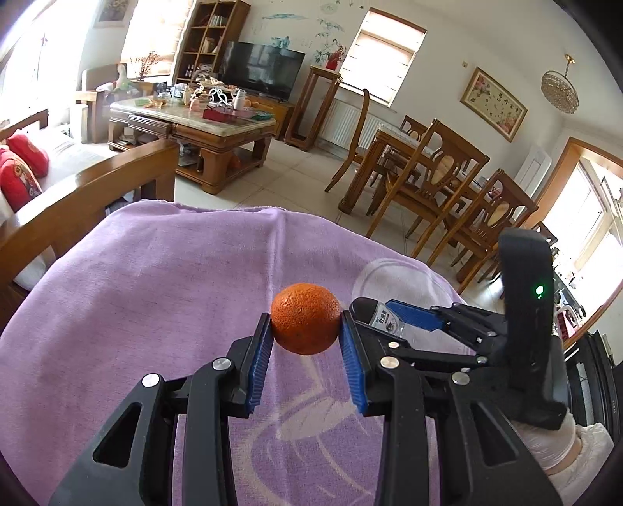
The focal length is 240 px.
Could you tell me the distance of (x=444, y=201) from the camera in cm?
146.4

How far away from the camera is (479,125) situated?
7.301ft

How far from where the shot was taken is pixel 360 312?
0.201 metres

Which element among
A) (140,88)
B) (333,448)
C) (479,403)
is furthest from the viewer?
(140,88)

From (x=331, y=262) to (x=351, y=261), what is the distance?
2.6 centimetres

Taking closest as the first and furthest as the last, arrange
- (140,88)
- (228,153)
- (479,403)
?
(479,403) → (228,153) → (140,88)

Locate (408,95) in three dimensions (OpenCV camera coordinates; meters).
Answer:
(1.351, -2.171, 2.403)

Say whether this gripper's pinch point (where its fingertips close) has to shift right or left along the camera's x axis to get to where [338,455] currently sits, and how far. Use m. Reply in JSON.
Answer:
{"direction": "right", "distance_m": 0.021}

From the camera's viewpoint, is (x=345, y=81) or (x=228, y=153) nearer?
(x=228, y=153)

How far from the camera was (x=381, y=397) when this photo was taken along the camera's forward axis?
65mm

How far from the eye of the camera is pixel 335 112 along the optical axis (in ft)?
8.960

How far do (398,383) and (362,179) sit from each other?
1.849 meters

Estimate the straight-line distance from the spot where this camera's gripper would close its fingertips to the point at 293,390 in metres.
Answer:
0.053

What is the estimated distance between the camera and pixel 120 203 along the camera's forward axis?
619 mm

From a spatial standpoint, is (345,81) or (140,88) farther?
(345,81)

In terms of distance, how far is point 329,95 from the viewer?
2.366m

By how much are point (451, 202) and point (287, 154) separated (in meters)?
1.817

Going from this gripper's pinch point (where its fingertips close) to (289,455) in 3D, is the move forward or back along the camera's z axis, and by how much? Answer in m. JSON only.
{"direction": "back", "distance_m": 0.023}

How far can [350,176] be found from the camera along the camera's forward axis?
250.3cm

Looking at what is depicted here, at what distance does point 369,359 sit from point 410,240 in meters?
2.168

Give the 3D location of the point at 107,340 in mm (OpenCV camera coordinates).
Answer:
(-129, 52, 110)

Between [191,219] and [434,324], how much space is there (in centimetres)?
24.7

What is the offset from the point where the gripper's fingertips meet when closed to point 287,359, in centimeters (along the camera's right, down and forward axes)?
(-1.2, 3.4, 2.7)

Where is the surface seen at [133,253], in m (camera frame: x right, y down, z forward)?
(-0.143, -0.006, 0.162)

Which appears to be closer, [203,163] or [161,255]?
[161,255]

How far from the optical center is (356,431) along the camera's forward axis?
0.429 feet

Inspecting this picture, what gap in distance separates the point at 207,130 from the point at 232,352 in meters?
1.488
